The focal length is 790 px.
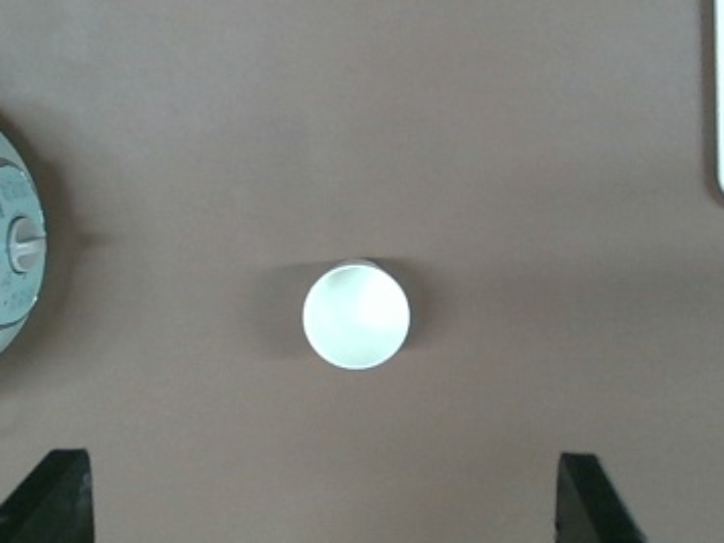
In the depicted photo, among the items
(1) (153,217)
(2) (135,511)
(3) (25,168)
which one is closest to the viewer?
(3) (25,168)

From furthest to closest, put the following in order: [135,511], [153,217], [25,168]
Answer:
1. [135,511]
2. [153,217]
3. [25,168]

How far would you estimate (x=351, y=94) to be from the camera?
628 mm

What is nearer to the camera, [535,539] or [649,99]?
[649,99]

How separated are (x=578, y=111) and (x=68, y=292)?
44.3cm

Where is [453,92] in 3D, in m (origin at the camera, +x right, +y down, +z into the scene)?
(0.074, -0.145, 0.628)

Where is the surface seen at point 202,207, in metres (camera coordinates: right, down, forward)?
(-0.129, -0.053, 0.644)

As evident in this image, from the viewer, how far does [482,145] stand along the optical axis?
0.64 metres

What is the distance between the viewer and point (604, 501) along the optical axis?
0.434 feet

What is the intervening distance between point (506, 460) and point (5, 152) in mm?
472

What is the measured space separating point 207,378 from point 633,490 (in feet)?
1.23

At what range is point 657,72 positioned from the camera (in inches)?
24.64

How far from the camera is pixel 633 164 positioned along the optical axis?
64.0 centimetres

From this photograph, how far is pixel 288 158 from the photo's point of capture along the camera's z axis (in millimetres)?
637

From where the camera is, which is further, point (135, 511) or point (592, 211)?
point (135, 511)

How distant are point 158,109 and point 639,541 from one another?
57.4cm

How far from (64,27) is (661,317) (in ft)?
1.78

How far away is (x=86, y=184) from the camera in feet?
2.10

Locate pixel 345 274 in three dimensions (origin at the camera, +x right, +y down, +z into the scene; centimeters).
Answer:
(-1.2, 0.1, 56.6)

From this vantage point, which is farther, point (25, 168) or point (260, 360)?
point (260, 360)

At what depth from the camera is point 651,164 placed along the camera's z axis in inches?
25.19

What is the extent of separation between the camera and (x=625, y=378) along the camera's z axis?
2.209 feet

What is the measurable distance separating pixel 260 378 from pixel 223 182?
0.17 meters
